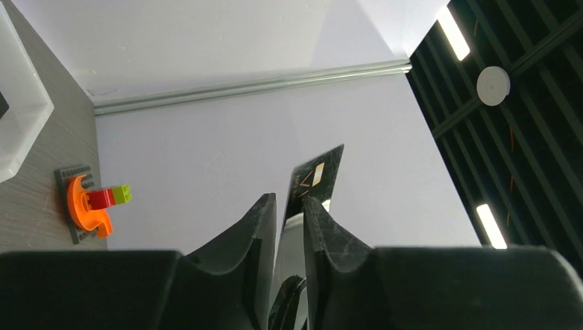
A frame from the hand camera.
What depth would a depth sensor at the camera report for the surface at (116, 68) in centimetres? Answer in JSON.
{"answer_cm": 72.9}

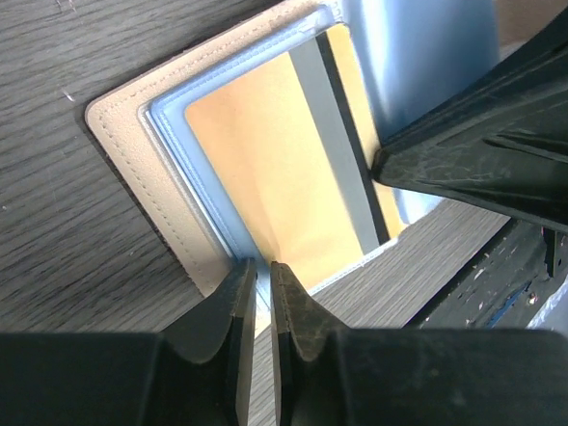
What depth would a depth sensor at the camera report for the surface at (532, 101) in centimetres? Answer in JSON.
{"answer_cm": 12.5}

